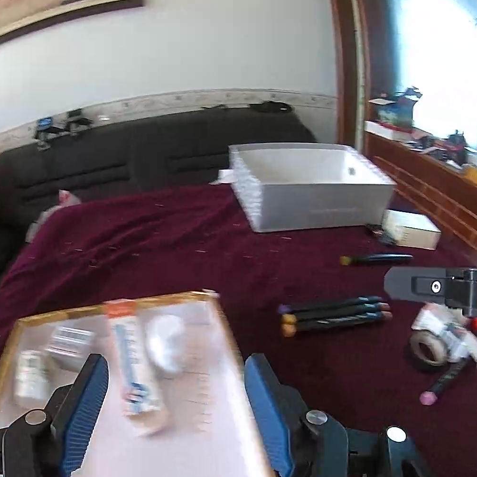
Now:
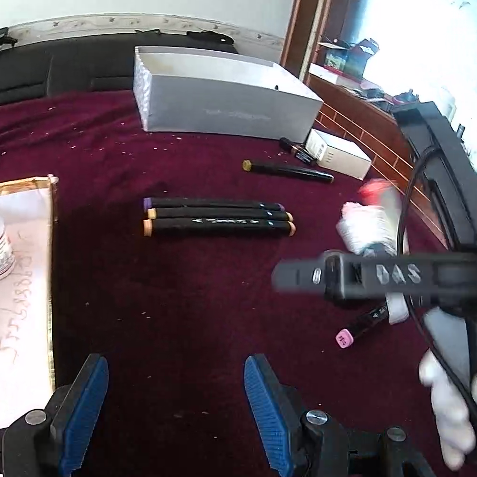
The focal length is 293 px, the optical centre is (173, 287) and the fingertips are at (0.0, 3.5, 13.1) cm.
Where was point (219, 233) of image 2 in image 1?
[339, 328]
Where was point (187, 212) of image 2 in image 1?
[316, 314]
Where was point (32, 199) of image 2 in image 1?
[190, 308]
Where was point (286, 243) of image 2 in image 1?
[387, 329]
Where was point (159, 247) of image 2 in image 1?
[300, 345]
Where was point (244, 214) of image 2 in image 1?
[355, 310]
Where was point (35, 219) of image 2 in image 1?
[195, 325]
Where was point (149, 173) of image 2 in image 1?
[275, 278]
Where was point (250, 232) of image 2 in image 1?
[360, 324]
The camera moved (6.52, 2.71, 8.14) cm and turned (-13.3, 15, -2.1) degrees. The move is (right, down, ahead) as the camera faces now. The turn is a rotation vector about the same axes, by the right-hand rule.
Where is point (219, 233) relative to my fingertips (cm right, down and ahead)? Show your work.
In image 1: (339, 328)
Lens distortion: too large to triangulate
Estimated depth ≈ 25.0 cm
Right of the camera = (x - centre x) * depth / focal length = (219 - 173) * 25.0 / 293 = 3.9 cm
Down from the camera = (y - centre y) * depth / focal length = (233 - 287) * 25.0 / 293 = -4.6 cm
From the fingertips = (right, down, depth) - fingertips = (3.9, -4.6, 25.0) - (0.0, 3.5, 13.1) = (3.9, -8.1, 11.9) cm
Between the fingers? no
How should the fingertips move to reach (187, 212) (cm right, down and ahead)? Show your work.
In image 1: (316, 314)
Lens distortion: too large to triangulate
Estimated depth ≈ 24.6 cm
Right of the camera ≈ 1.2 cm
Down from the camera ≈ -6.5 cm
From the fingertips = (right, down, depth) - fingertips = (1.2, -6.5, 24.6) - (0.0, 3.5, 13.1) = (1.2, -10.0, 11.5) cm
Between the fingers? no
